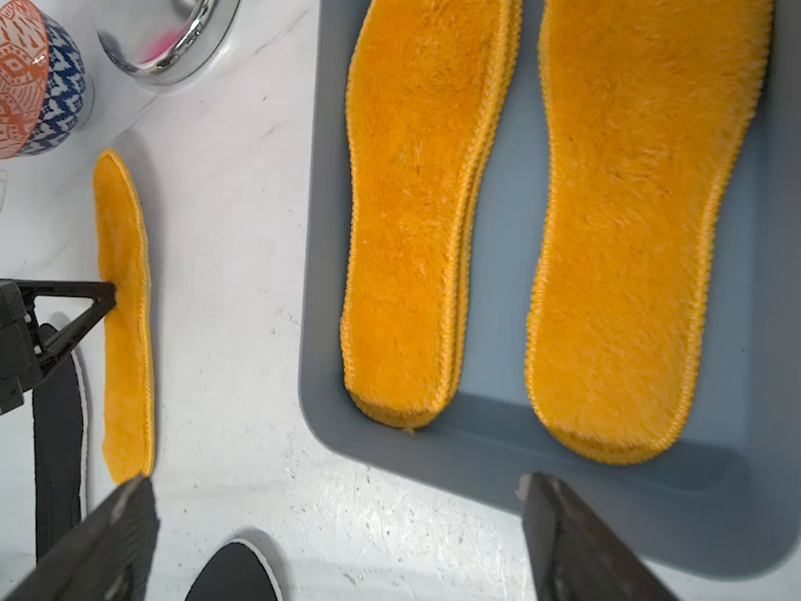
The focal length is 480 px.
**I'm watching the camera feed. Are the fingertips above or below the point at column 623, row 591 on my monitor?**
above

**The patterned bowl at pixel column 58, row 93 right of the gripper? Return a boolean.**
false

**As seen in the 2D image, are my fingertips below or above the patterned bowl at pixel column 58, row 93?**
below

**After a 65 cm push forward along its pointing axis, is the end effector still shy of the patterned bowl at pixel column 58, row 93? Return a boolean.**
false

